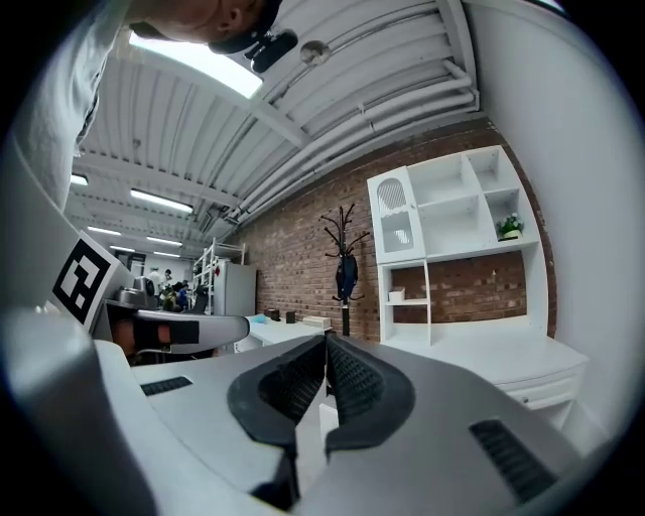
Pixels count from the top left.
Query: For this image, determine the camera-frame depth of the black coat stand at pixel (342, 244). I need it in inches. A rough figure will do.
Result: Estimated at 45 in.
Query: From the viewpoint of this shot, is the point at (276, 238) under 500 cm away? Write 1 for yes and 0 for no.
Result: 1
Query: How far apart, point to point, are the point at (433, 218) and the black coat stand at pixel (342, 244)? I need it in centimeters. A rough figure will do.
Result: roughly 73 cm
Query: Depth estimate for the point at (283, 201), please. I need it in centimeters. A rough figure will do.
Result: Roughly 233 cm.
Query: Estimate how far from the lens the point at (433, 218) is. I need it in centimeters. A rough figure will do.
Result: Roughly 97 cm from the viewpoint.
